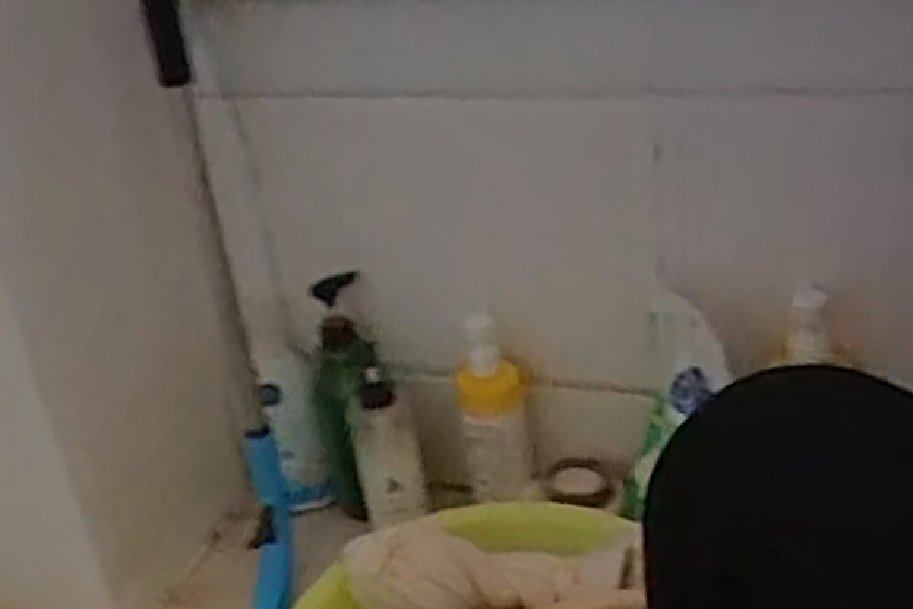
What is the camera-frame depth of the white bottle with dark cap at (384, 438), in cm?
121.3
